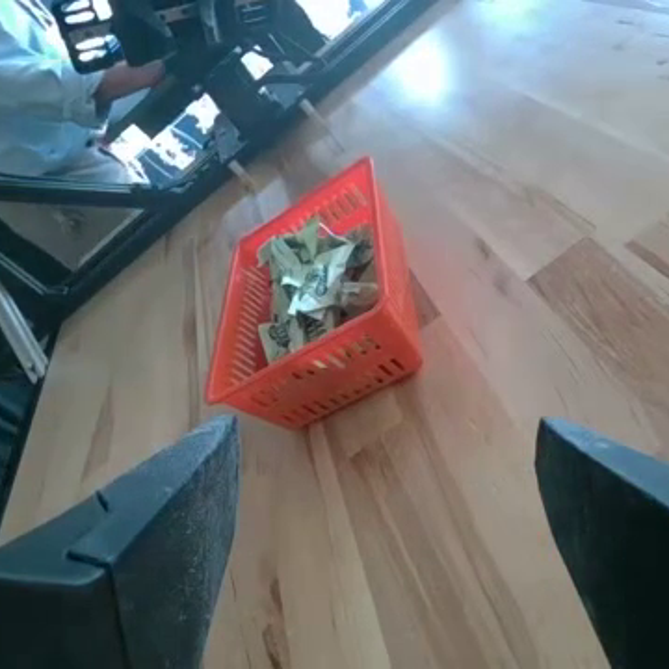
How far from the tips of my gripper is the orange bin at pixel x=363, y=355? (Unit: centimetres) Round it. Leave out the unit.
18
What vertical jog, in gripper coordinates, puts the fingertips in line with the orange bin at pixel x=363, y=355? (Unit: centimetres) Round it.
down by 6
